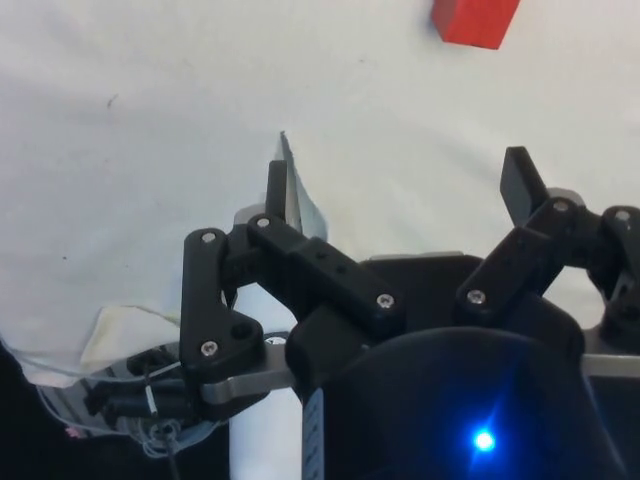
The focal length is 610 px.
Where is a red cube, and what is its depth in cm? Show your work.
Pixel: (467, 22)
Opposite edges: (435, 24), (508, 24)
Apparent size = 508 - 435 = 73 px
True size ≈ 5.7 cm
Depth = focal length × true size / apparent size = 610 × 5.7 / 73 = 47.6 cm
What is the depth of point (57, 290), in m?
0.71
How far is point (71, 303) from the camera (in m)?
0.72
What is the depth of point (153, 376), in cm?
79.0
